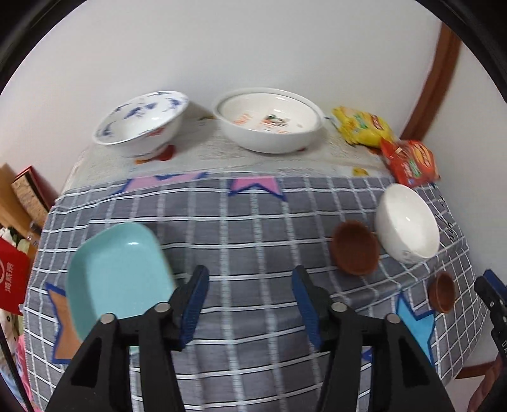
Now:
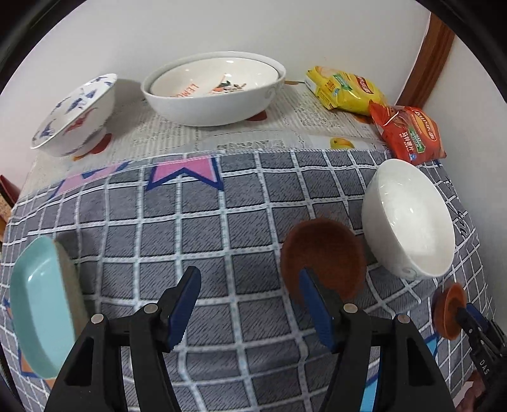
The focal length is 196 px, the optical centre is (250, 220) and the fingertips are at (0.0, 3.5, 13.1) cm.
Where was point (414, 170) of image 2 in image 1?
[411, 192]
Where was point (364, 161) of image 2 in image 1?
[376, 185]
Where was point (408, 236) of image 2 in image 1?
[408, 237]
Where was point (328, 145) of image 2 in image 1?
[351, 173]
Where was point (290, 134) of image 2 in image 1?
[325, 163]
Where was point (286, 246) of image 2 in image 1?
[332, 239]
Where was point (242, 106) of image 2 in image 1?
[295, 141]
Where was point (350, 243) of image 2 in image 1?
[370, 238]
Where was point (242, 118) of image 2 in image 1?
[293, 149]
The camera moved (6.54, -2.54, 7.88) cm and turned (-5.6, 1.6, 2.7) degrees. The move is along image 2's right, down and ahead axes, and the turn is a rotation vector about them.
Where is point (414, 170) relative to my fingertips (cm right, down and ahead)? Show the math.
In image 1: (411, 192)
Lens distortion: too large to triangulate
Depth by eye ≈ 15.2 cm
Right of the camera ≈ 17.9 cm
Down from the camera ≈ -5.5 cm
From the fingertips = (right, down, depth) - fingertips = (17.9, -5.5, 15.2) - (0.0, 3.5, 13.1) = (17.9, -9.0, 2.1) cm
Would closing now pinch that exact spot? no
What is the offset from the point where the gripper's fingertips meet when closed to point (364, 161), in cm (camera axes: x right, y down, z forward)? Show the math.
In image 1: (376, 185)
Lens distortion: too large to triangulate
Depth by eye ≈ 21.2 cm
Right of the camera ≈ 14.6 cm
Down from the camera ≈ -7.5 cm
From the fingertips = (right, down, depth) - fingertips = (14.6, -7.5, 21.2) - (0.0, 3.5, 13.1) = (14.6, -11.0, 8.1) cm
Would closing now pinch that exact spot? no
